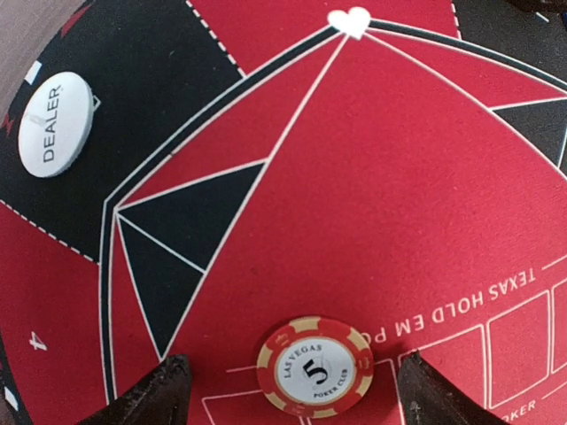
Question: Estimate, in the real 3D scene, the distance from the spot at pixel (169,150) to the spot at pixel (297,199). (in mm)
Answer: About 47 mm, straight-line.

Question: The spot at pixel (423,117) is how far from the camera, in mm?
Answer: Looks like 92 mm.

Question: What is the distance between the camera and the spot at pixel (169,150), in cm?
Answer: Depth: 9.6 cm.

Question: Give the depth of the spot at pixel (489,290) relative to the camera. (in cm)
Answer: That's 9.1 cm.

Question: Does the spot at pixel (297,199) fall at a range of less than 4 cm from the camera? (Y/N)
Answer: N

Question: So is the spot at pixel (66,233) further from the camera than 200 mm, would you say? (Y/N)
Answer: N

